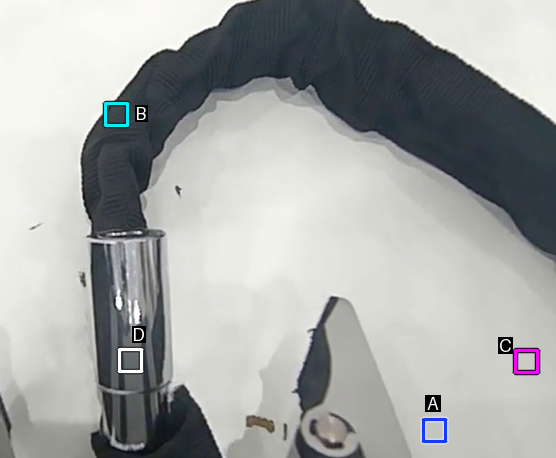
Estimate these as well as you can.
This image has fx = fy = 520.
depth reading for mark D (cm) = 10.7
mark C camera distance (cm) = 16.8
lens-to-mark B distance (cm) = 15.1
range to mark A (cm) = 15.2
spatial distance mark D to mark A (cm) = 9.2
